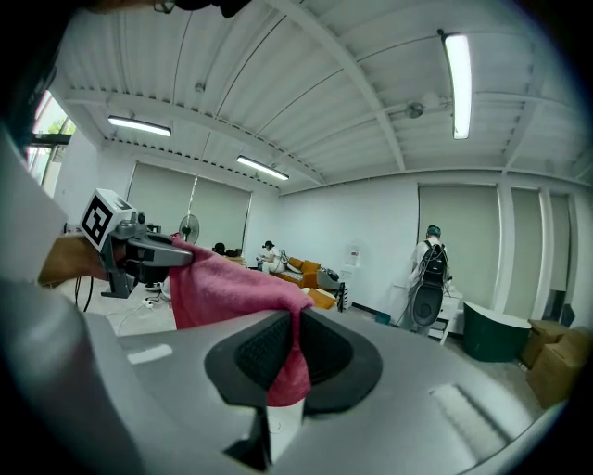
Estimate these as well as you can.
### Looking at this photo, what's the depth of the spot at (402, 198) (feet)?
7.7 ft or so.

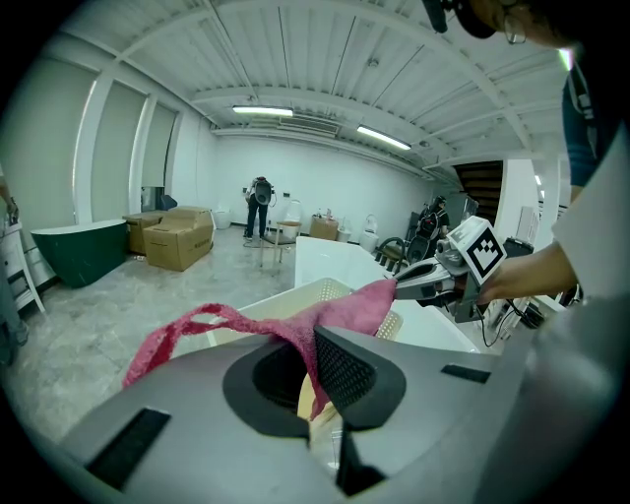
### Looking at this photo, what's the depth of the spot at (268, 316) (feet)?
1.1 ft or so.

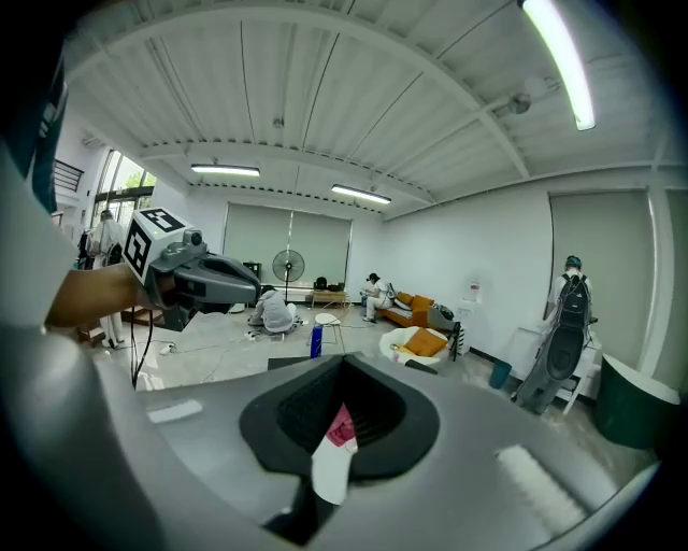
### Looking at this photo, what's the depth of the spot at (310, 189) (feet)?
12.4 ft or so.

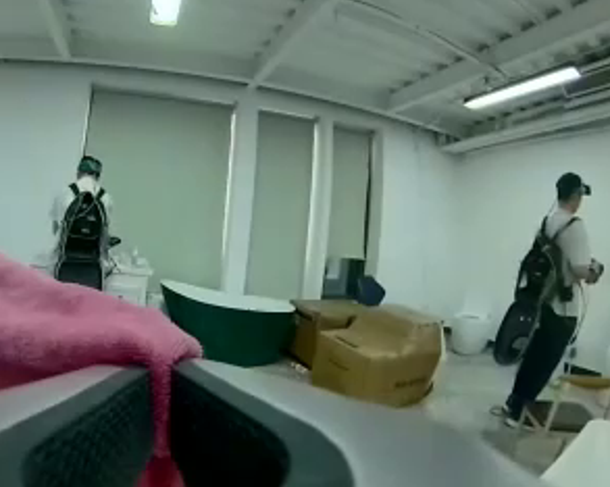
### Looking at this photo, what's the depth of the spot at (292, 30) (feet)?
7.8 ft or so.

